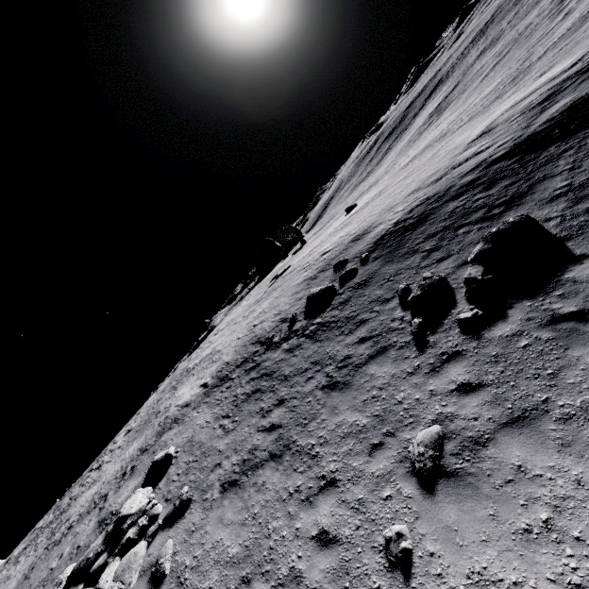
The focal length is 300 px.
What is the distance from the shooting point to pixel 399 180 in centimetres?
2632

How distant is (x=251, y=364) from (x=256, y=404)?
3.79m

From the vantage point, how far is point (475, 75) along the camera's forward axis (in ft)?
136

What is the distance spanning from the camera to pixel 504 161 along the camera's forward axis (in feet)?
43.4

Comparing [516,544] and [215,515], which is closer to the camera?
[516,544]

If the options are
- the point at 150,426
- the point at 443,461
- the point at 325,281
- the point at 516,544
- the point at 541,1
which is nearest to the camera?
the point at 516,544

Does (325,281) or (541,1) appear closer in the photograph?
(325,281)

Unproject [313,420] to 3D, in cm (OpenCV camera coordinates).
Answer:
(57, 368, 882)

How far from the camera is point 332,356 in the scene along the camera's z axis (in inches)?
428

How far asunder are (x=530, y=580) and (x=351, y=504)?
3.00m

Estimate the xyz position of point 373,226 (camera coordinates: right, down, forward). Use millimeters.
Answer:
(5006, -4339, 19108)

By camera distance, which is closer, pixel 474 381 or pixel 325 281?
pixel 474 381

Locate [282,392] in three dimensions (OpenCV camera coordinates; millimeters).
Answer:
(-433, 3619, 11192)

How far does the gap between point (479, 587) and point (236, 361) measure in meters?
14.7

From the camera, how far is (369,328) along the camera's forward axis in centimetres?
1069

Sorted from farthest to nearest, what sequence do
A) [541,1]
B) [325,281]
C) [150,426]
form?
[541,1] > [150,426] > [325,281]

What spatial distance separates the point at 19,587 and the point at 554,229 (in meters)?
25.6

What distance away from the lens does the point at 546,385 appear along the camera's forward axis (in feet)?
17.9

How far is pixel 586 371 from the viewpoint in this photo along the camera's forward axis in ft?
17.0

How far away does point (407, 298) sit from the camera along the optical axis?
34.6ft

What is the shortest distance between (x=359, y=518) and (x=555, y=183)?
11.3m

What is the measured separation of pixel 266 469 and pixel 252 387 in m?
4.85

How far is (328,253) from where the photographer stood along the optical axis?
21.4 meters
